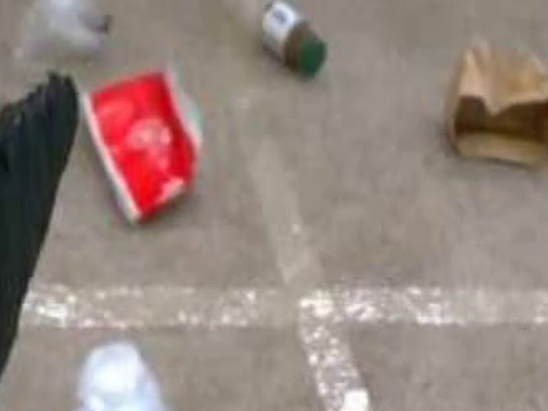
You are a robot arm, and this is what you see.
Operator: I need the width of the red wrapper.
Robot: About 10.0 centimeters.
Operator: Find the distance between the red wrapper and the camera.
Robot: It's about 84.3 centimeters away.
